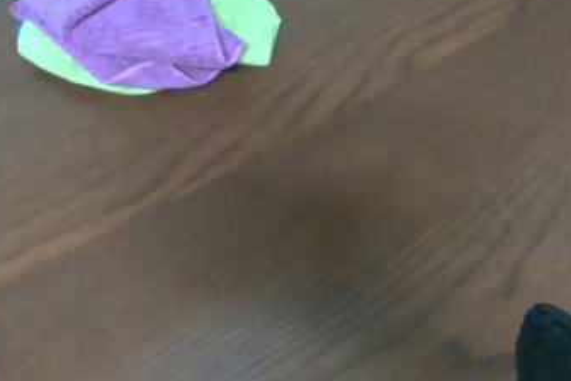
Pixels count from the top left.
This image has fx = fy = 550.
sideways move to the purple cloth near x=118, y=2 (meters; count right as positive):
-0.109
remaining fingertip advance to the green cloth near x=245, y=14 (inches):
16.3
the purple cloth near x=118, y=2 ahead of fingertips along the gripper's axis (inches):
15.3
